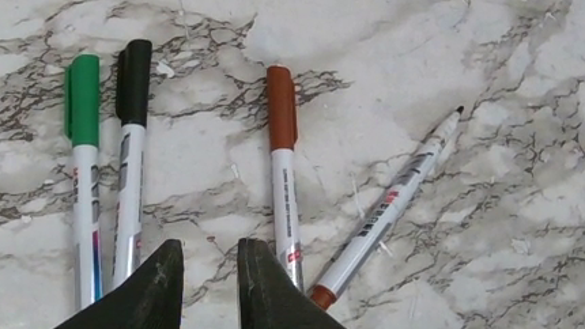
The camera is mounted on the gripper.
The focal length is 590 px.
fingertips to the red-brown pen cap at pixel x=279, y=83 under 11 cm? No
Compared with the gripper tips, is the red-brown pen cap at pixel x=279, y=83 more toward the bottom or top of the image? Top
